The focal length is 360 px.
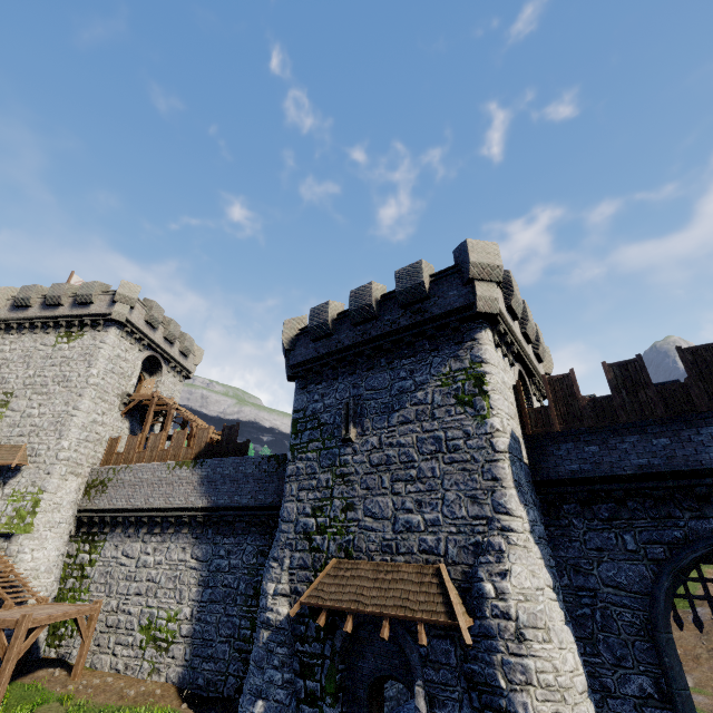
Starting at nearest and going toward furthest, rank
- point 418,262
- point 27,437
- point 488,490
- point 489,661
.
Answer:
point 489,661 < point 488,490 < point 418,262 < point 27,437

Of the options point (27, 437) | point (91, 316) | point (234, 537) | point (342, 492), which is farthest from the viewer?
point (91, 316)

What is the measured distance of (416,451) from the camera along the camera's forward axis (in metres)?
12.9

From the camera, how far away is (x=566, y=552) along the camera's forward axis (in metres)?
11.8

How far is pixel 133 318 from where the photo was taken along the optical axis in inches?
1069

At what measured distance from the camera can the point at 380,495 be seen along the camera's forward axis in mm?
13008

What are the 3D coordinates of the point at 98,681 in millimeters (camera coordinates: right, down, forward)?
(-11812, 14874, 16328)

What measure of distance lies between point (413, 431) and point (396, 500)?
2498 mm

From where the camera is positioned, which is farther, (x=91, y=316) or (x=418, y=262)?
(x=91, y=316)

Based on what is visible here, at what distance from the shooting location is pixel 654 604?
10.1 meters

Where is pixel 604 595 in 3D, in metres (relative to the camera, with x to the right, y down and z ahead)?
(7.57, 7.30, 10.89)

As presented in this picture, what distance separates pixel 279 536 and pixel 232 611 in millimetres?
5213

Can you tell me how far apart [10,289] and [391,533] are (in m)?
34.4

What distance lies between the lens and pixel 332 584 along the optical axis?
1219cm

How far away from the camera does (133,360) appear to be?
27.7 m

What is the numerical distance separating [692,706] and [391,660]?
7.72m

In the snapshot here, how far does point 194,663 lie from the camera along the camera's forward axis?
16250mm

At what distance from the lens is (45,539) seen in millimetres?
19891

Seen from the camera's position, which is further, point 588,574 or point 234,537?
point 234,537

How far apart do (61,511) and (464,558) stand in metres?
23.0

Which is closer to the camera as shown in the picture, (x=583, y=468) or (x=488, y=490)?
(x=488, y=490)

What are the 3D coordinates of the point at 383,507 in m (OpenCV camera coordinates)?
(0.98, 5.40, 12.74)

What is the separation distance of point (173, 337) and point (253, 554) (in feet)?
69.2
